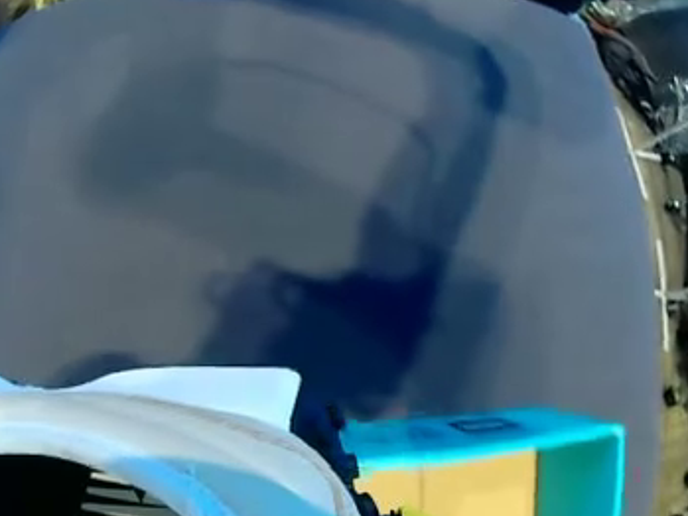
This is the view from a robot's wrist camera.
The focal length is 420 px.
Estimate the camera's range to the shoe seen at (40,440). 76 millimetres
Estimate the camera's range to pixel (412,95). 484 millimetres
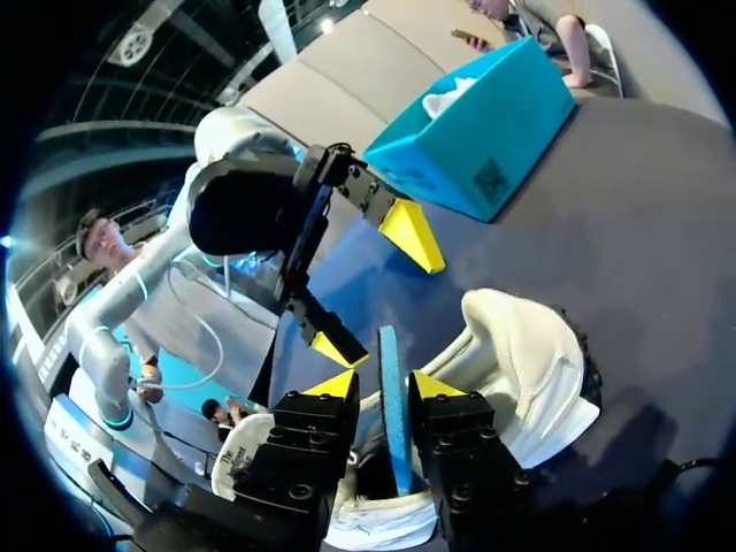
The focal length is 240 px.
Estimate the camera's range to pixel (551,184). 223 millimetres
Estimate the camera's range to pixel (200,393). 1682 millimetres
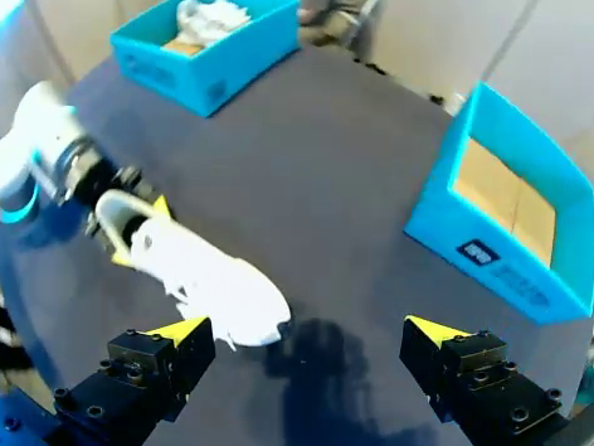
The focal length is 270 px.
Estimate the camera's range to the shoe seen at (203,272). 284 millimetres
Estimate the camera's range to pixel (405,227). 384 millimetres
